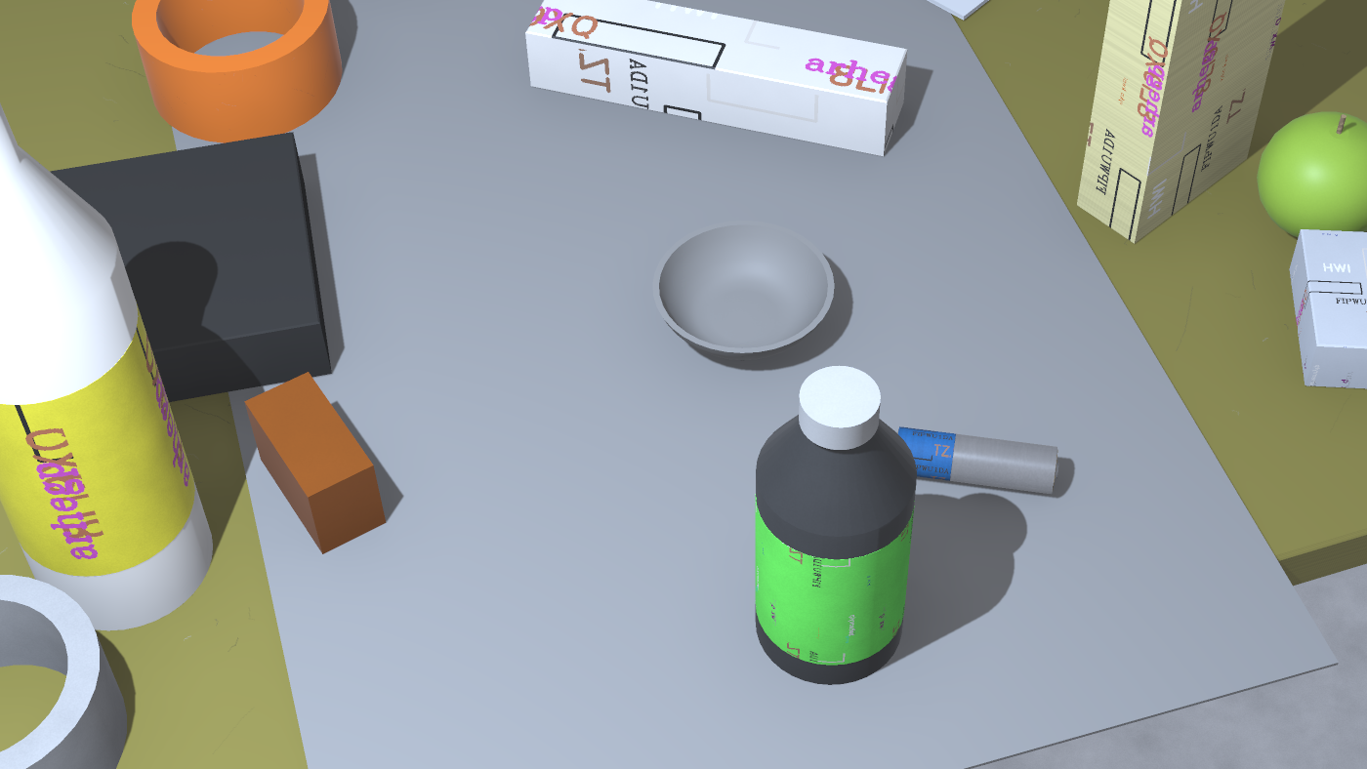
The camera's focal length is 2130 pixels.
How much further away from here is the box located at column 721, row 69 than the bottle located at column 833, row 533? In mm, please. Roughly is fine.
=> 272
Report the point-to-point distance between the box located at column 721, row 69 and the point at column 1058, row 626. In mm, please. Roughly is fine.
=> 344
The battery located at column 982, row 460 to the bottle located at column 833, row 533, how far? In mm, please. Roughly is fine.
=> 151
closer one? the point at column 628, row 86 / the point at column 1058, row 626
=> point at column 1058, row 626
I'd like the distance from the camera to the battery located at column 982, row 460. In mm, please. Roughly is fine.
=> 928
